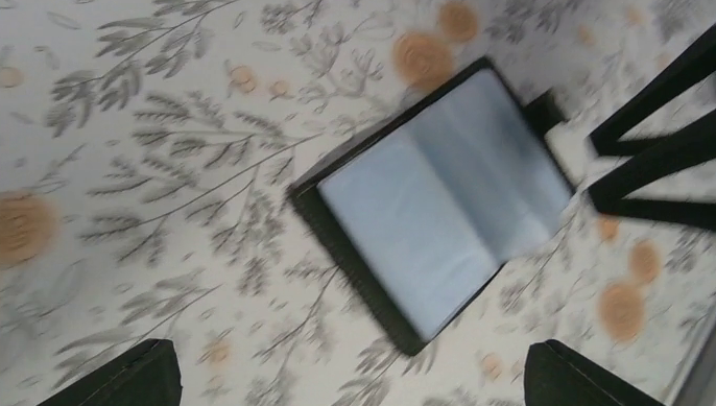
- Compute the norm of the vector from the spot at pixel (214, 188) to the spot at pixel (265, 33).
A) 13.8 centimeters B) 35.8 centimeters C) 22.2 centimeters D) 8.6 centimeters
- D) 8.6 centimeters
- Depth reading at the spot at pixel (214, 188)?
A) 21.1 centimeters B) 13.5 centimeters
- A) 21.1 centimeters
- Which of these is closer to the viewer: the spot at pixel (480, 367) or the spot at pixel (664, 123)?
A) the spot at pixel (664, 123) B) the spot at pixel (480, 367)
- B) the spot at pixel (480, 367)
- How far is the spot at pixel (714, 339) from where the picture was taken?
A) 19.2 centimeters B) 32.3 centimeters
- B) 32.3 centimeters
